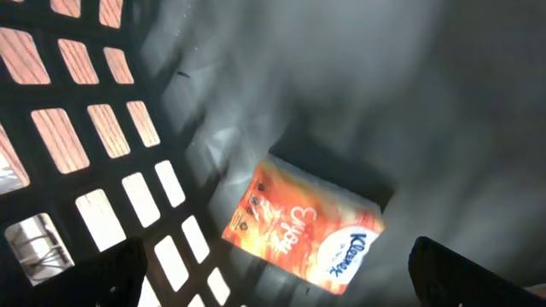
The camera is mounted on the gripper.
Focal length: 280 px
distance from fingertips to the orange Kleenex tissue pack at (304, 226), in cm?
4.8 centimetres.
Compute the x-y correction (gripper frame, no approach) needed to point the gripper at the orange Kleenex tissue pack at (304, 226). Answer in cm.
1.6 centimetres to the right, 2.3 centimetres down.
